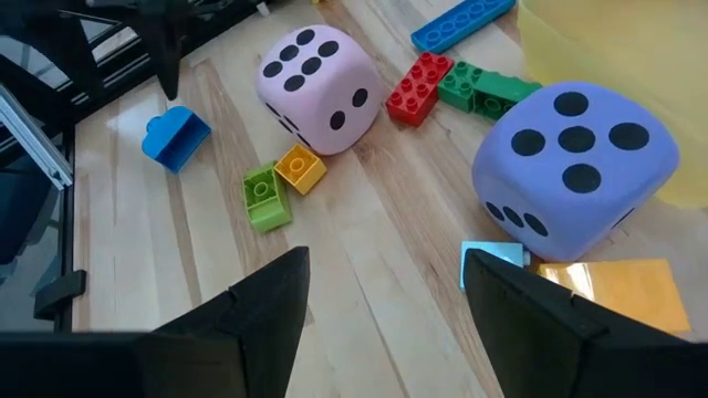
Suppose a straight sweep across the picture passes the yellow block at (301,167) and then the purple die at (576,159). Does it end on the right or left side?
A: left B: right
B: right

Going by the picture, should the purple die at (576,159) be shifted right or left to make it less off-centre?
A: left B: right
A: left

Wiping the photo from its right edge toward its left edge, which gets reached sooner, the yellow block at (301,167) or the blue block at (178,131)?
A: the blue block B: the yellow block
B: the yellow block

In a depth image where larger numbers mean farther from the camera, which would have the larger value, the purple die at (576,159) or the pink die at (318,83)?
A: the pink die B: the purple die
A: the pink die

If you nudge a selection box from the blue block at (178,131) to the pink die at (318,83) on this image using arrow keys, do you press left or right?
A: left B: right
B: right

